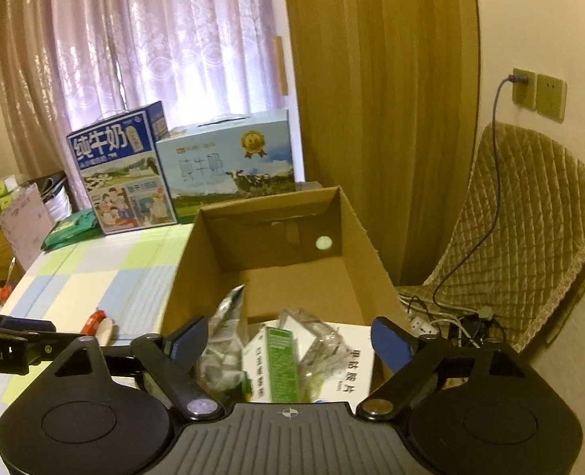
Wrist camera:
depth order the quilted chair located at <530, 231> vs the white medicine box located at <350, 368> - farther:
quilted chair
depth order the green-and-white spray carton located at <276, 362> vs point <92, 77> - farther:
point <92, 77>
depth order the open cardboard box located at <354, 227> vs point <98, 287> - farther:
point <98, 287>
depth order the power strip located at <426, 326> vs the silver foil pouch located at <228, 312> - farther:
power strip
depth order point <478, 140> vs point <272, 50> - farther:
point <272, 50>
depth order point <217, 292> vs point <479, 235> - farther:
point <479, 235>
